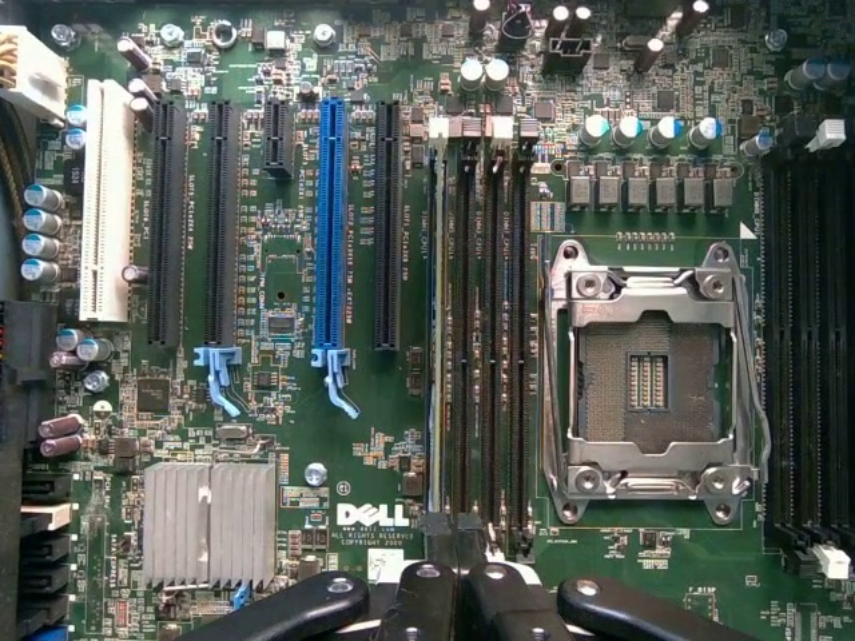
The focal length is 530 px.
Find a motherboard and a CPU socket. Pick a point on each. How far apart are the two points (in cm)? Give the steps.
Motherboard: pixel (381, 270), depth ≈ 19.0 cm
CPU socket: pixel (651, 403), depth ≈ 19.3 cm
Offset in the image plane ≈ 11.0 cm
Depth offset = 19.3 − 19.0 = 0.3 cm
Total distance = √(offset in the image plane² + depth offset²) = √(11.0² + 0.3²) = 11.0 cm
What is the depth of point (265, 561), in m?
0.188
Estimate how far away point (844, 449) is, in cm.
19.2
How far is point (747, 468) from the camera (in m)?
0.190
